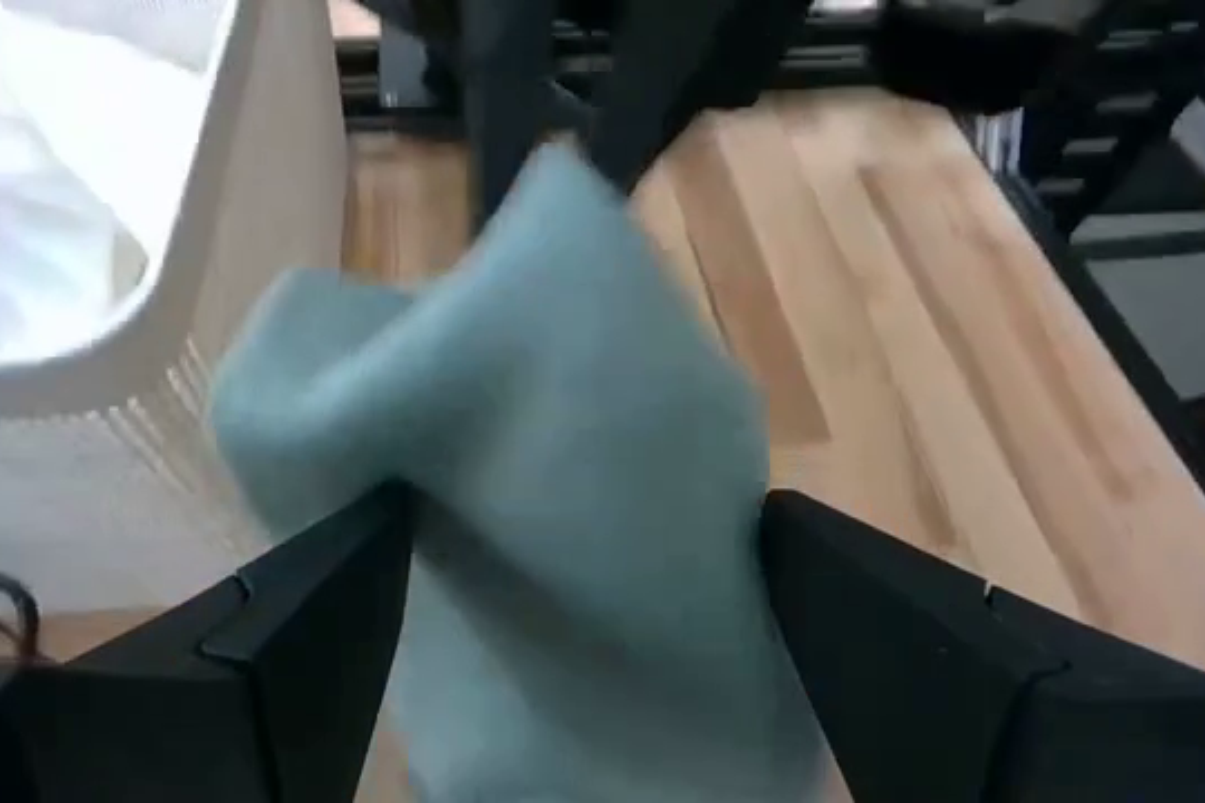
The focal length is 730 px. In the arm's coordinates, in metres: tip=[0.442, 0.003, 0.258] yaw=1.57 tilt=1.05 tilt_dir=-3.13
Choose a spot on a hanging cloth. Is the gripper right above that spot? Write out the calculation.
Hanging cloth: at (521, 447)
Going straight down, the gripper lands at: (591, 532)
Offset right in the picture: about -0.010 m
Offset up in the picture: about 0.003 m
Picture right, in the arm's axes = (cos(yaw), sin(yaw)) = (cos(1.57), sin(1.57)) = (0.001, 1.000)
Picture up, in the arm's axes = (-sin(yaw), cos(yaw)) = (-1.000, 0.001)
Move = offset right * picture right + offset up * picture up = -0.010 * (0.001, 1.000) + 0.003 * (-1.000, 0.001) = (-0.003, -0.010) m
New position = tip + move = (0.442, 0.003) + (-0.003, -0.010) = (0.439, -0.007) m
Distance to move = sqrt((-0.003)^2 + (-0.010)^2) = 0.010 m
Lined up (within 0.02 m)? 0.010 < 0.02, so yes
